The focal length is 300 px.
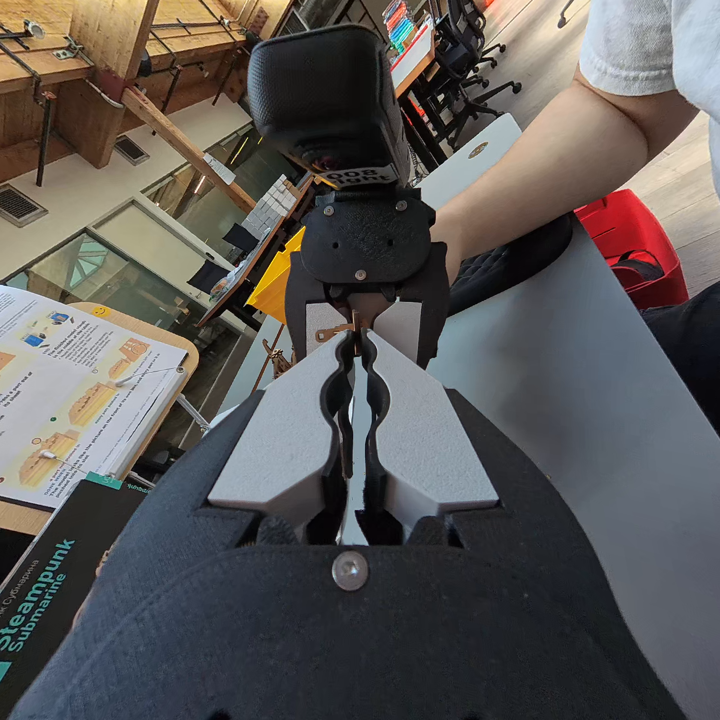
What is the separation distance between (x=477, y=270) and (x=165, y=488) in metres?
0.31

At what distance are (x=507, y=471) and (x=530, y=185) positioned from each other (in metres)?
0.27

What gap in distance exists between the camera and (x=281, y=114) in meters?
0.09

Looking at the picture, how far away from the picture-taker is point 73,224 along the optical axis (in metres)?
3.88

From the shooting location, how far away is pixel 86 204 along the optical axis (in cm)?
408.9

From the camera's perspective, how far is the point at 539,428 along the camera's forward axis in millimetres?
199

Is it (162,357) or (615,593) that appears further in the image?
(162,357)

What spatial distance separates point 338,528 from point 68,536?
0.30 metres

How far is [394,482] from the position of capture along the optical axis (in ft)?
0.23

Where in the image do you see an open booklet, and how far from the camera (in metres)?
(78, 389), 0.465 metres

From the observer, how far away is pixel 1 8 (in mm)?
2944

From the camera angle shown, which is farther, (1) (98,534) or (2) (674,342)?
(1) (98,534)

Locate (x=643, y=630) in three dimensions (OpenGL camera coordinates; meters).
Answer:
(0.118, -0.112, -0.125)

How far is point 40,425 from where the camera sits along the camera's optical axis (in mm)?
426

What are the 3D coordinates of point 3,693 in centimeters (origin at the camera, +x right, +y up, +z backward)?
(-30.1, -28.2, -25.5)

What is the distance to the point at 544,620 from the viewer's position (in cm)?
4.5

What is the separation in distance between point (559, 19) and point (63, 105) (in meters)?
5.66

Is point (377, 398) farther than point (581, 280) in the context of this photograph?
No
